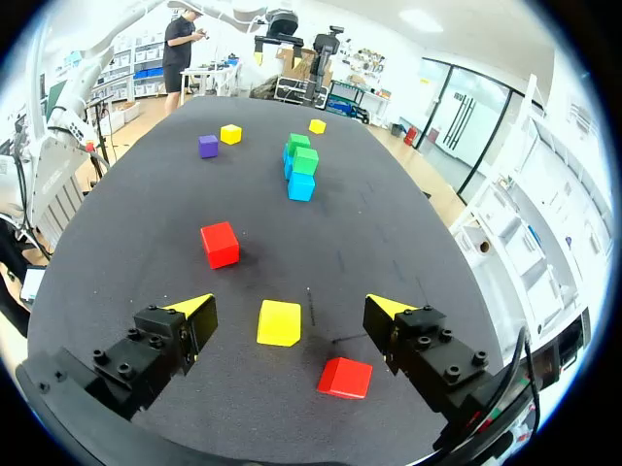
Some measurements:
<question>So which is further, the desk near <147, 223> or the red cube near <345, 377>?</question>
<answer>desk</answer>
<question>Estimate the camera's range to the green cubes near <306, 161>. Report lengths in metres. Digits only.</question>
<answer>0.268</answer>
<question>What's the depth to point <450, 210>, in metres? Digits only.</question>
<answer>2.215</answer>
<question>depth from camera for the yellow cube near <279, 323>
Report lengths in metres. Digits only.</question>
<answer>0.139</answer>
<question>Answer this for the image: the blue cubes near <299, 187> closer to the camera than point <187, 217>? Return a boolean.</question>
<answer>false</answer>
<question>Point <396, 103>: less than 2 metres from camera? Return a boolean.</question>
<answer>false</answer>
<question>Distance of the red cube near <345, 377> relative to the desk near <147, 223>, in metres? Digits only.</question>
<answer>0.257</answer>
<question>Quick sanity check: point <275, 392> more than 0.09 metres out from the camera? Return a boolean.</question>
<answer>true</answer>
